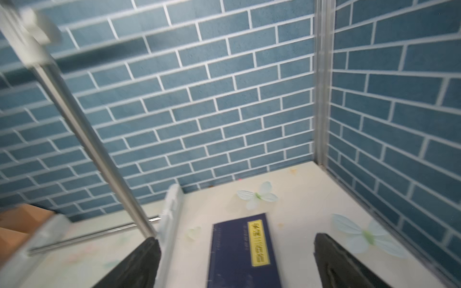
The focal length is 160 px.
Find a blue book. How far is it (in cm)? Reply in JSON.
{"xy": [242, 257], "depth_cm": 31.6}
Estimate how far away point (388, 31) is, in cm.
29.7
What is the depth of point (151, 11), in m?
0.375
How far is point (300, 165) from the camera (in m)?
0.538
